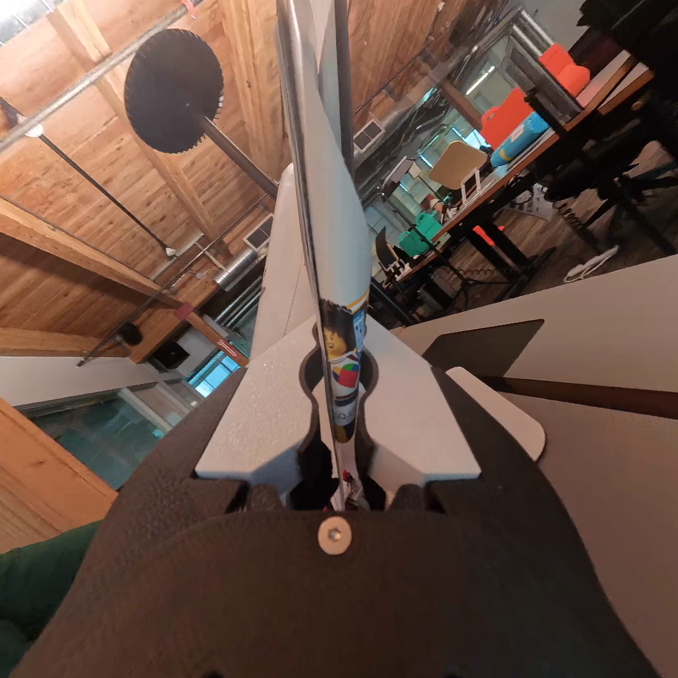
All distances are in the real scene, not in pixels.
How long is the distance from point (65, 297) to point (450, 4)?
7395 millimetres

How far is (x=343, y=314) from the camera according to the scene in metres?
0.078

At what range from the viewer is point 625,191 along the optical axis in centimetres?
166.1

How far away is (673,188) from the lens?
165.1cm

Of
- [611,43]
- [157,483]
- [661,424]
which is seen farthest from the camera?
[611,43]

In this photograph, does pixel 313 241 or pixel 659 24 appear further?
pixel 659 24

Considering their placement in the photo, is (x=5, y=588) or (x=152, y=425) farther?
(x=152, y=425)

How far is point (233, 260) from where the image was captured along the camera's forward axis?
4805 millimetres

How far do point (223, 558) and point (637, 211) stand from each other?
1.486 m

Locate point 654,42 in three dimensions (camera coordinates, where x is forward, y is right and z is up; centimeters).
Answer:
(53.6, 59.4, 55.8)

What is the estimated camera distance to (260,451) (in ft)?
0.222

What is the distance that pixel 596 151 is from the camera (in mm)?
1515

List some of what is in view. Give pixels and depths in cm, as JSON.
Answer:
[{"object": "black pole lamp", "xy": [172, 91], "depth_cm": 99.9}]

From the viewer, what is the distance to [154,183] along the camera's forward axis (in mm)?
3266

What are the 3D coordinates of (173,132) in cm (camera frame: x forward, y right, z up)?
(111.3, -64.6, 80.7)

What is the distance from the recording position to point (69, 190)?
259.2 centimetres

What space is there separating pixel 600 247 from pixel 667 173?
0.477 metres

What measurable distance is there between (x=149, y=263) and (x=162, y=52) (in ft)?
13.336
